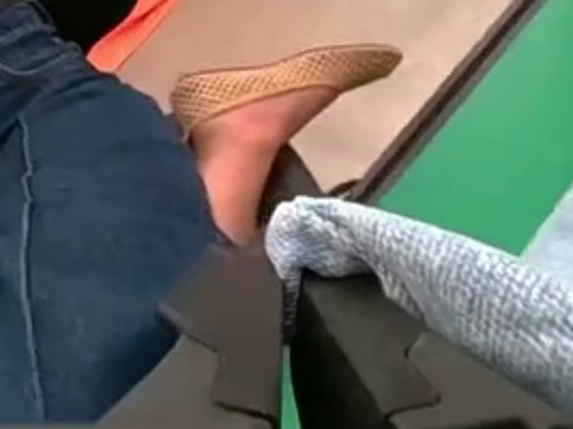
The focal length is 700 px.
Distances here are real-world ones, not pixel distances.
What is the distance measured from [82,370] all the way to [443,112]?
24.3 cm

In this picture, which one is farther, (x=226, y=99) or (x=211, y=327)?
(x=226, y=99)

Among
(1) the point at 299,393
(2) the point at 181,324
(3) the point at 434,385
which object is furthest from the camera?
(2) the point at 181,324

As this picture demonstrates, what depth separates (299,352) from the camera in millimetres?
92

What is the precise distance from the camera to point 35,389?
320 mm

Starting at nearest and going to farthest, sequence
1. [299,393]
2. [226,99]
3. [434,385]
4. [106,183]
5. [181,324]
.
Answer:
[434,385]
[299,393]
[181,324]
[106,183]
[226,99]

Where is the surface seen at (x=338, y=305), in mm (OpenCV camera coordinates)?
(6, 10, 83)

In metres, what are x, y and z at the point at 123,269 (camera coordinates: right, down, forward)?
(-0.082, 0.027, 0.344)

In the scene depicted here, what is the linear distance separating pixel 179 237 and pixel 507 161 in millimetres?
182

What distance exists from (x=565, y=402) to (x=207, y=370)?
0.046m

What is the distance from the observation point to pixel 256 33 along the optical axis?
1997mm

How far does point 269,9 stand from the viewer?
2054 millimetres

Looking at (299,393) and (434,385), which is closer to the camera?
(434,385)

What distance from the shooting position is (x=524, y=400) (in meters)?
0.065

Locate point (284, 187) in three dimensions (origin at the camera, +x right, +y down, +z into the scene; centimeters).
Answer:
(-0.4, -2.6, 67.5)

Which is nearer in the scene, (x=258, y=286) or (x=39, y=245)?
(x=258, y=286)

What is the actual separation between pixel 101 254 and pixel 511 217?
20.3 cm

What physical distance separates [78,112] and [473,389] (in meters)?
0.545

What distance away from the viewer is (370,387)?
6.7 centimetres

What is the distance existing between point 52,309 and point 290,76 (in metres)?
0.430

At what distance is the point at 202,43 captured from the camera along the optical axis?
6.764 ft

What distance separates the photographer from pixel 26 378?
0.322m

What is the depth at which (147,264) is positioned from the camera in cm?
35.2
